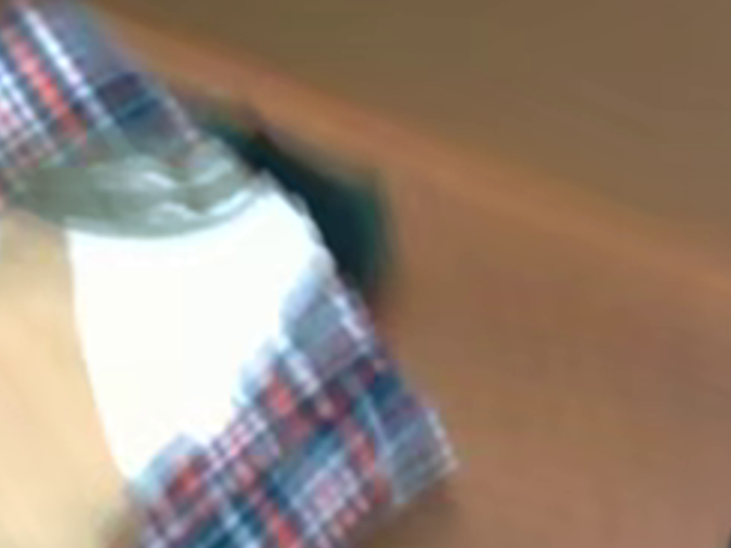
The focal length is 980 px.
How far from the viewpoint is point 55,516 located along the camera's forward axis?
0.936 feet

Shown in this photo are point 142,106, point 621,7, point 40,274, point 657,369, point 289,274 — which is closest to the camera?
point 40,274

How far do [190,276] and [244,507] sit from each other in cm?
7.8

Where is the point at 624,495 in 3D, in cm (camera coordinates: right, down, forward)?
(11.4, 9.8, 44.9)

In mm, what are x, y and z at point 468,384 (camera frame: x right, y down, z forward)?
(46, 50, 451)

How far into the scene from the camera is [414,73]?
0.470m

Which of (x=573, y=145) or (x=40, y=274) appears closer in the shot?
(x=40, y=274)

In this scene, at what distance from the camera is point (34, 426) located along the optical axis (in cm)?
28.8

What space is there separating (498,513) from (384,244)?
0.438 feet

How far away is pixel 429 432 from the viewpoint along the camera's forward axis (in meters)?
0.362

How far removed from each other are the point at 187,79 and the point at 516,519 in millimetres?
260

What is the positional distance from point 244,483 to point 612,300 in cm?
23.9

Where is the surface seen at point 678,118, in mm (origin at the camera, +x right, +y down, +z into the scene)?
(143, -72, 457)

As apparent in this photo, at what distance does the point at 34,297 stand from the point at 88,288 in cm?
1.7

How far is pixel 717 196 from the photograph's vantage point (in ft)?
1.637

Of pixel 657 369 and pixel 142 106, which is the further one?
pixel 657 369

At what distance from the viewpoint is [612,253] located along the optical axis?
0.502 metres

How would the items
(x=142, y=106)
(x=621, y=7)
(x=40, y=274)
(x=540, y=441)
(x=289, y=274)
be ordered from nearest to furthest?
(x=40, y=274), (x=289, y=274), (x=142, y=106), (x=621, y=7), (x=540, y=441)

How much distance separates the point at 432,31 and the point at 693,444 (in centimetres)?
22.6

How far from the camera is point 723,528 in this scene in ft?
1.490

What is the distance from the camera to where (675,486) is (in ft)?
1.497

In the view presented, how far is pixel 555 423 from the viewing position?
0.454m

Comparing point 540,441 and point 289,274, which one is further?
point 540,441
